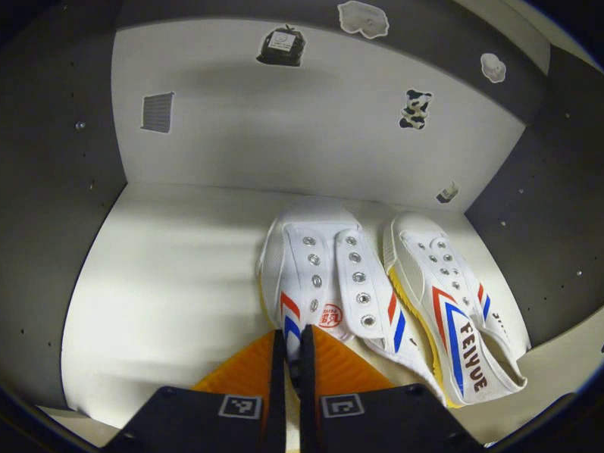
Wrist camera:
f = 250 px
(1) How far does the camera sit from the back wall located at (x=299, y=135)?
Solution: Approx. 21.3 centimeters
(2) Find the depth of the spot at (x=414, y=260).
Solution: Approx. 19.2 centimeters
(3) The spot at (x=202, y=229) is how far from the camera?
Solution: Approx. 20.1 centimeters
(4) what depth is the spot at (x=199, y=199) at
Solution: Approx. 22.7 centimeters
